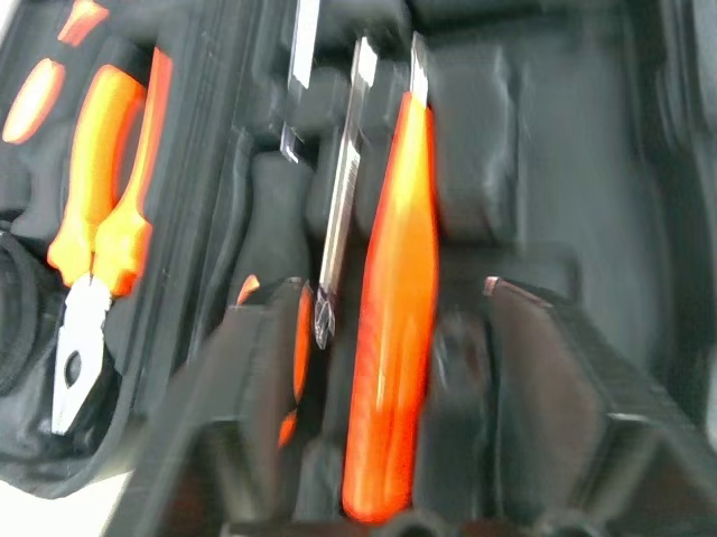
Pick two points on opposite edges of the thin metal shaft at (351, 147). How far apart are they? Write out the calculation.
Physical span ~ 9.2 cm
Edges: (320, 347), (368, 39)
Apparent span = sqrt((368 - 320)**2 + (347 - 39)**2) = 312 px
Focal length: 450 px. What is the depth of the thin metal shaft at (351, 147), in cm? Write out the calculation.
Distance = focal length * physical span / apparent span = 450 * 9.2 / 312 = 13.3 cm
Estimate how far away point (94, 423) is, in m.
0.134
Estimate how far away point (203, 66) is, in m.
0.143
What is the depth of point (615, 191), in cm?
10.8
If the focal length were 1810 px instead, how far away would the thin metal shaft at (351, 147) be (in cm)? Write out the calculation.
Distance = focal length * physical span / apparent span = 1810 * 9.2 / 312 = 53.4 cm
